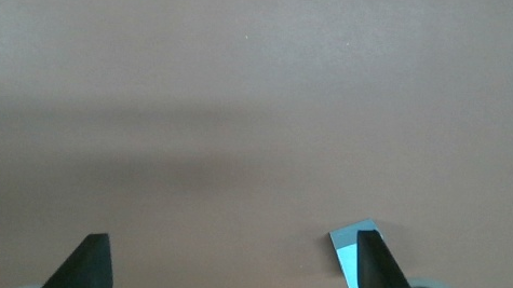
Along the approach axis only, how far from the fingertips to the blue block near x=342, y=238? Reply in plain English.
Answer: Along the gripper's pointing direction, the blue block near x=342, y=238 lies ahead of the fingertips by 37.0 centimeters.
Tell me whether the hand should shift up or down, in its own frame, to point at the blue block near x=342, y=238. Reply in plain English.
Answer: To aim directly at the blue block near x=342, y=238, the end effector must shift, in its own frame, down.
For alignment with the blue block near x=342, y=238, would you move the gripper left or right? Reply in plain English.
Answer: Relative to the gripper, the blue block near x=342, y=238 is on the right.
